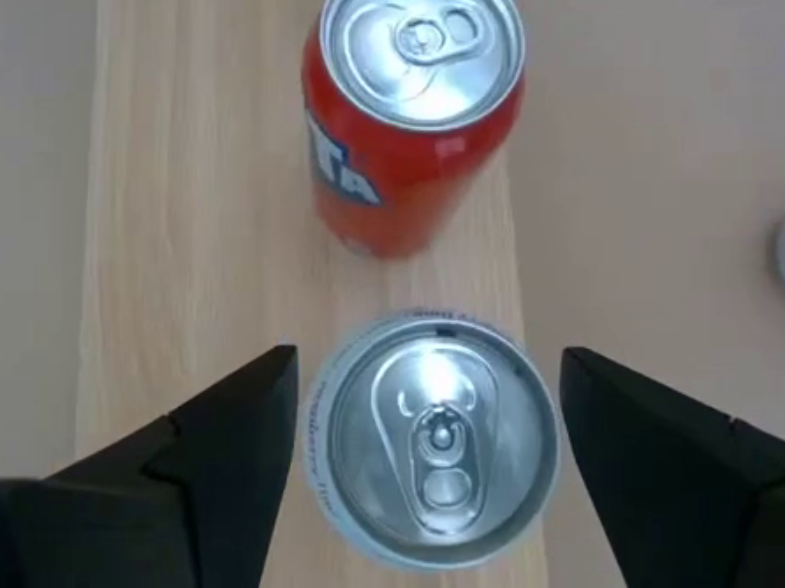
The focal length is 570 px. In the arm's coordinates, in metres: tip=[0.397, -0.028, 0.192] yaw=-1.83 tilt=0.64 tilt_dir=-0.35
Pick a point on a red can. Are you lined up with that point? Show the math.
Red can: at (412, 66)
Going straight down, the gripper lands at: (380, 409)
Gap right in the image ≈ -0.002 m
Gap up in the image ≈ 0.077 m
Image right, in the arm's axes = (cos(yaw), sin(yaw)) = (cos(-1.83), sin(-1.83)) = (-0.256, -0.967)
Image up, in the arm's axes = (-sin(yaw), cos(yaw)) = (0.967, -0.256)
Move = gap right × image right + gap up × image up = -0.002 × (-0.256, -0.967) + 0.077 × (0.967, -0.256) = (0.075, -0.018) m
New position = tip + move = (0.397, -0.028) + (0.075, -0.018) = (0.472, -0.046) m
Length of the move = √(0.075² + (-0.018)²) = 0.077 m
Lined up (within 0.02 m)? 0.077 ≥ 0.02, so no
